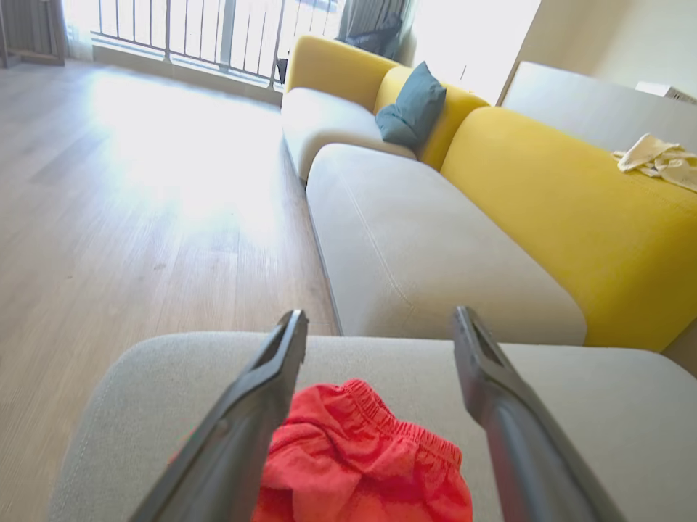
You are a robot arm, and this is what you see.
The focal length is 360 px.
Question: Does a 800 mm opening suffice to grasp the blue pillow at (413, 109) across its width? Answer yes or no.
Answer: Yes.

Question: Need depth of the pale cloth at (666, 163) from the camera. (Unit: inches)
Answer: 33.1 in.

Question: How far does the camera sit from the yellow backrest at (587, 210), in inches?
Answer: 35.5 in.

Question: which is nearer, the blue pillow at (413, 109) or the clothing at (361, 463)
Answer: The clothing.

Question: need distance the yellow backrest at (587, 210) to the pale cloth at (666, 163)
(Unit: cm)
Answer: 20.4 cm.

